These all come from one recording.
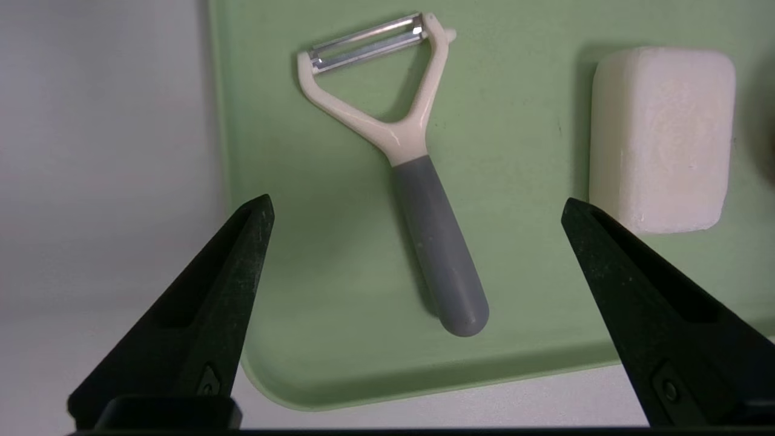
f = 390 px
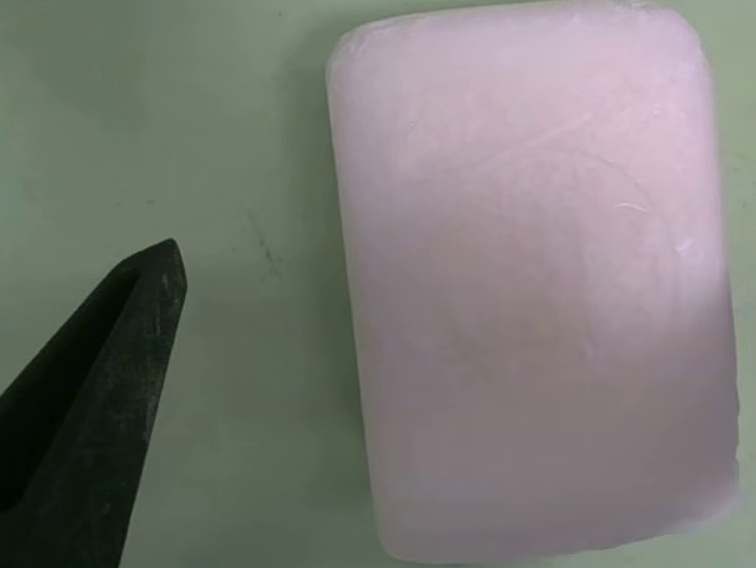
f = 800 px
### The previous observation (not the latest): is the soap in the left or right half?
right

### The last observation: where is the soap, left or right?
right

